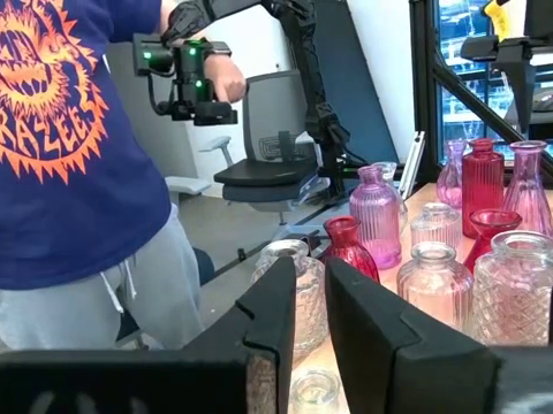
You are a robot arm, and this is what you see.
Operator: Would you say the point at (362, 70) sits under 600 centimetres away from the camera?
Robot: Yes.
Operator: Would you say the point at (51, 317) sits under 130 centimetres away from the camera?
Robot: Yes.
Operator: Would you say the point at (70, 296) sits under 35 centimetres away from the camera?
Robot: No.
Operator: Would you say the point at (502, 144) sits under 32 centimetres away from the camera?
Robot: No.
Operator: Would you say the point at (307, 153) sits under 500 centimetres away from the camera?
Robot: Yes.
